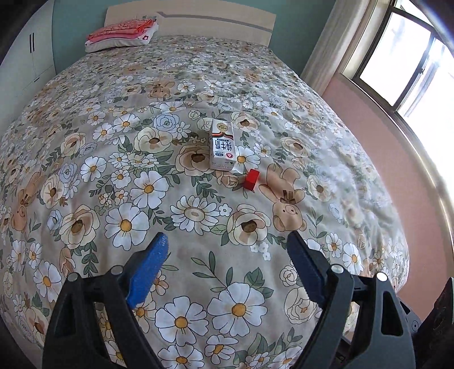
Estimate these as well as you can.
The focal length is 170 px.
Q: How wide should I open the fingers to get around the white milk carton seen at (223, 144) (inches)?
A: about 2.1 in
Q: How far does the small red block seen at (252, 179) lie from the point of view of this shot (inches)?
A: about 13.0 in
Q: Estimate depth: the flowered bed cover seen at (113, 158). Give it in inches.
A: about 11.7 in
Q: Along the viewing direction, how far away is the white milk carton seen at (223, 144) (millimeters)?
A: about 346 mm
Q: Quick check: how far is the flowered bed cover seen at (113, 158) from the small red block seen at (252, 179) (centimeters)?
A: about 28.8 cm
